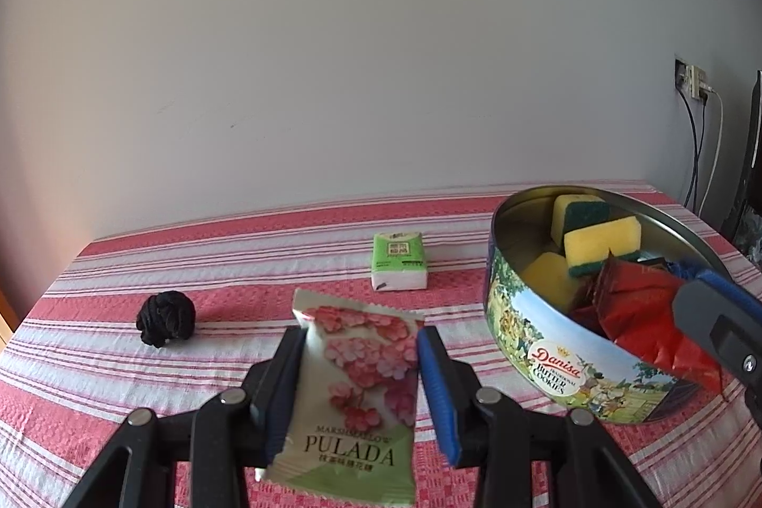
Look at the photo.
[request] What's the tissue pack's width, in millimeters? Roughly is fine.
[reply] 48 millimeters
[request] How far away from the viewer does the red-and-white striped cloth sit, in millimeters? Roughly is fine.
[reply] 193 millimeters
[request] In this picture, how far from the camera is the wad, in millimeters? Roughly is fine.
[reply] 232 millimeters
[request] Hey, which is nearer the camera, the cookie tin or the marshmallow packet?
[reply] the marshmallow packet
